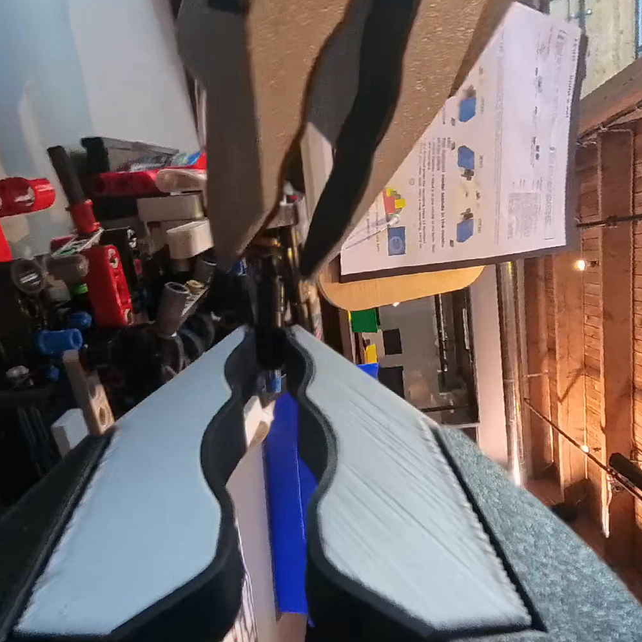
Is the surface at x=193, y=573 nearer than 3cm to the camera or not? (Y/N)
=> N
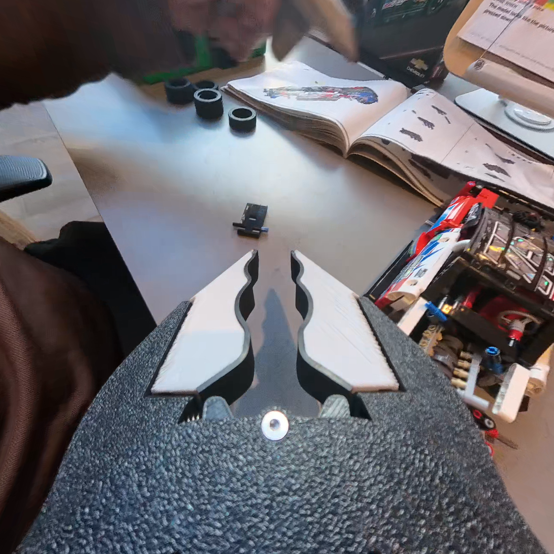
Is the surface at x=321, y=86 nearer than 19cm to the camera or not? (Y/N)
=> N
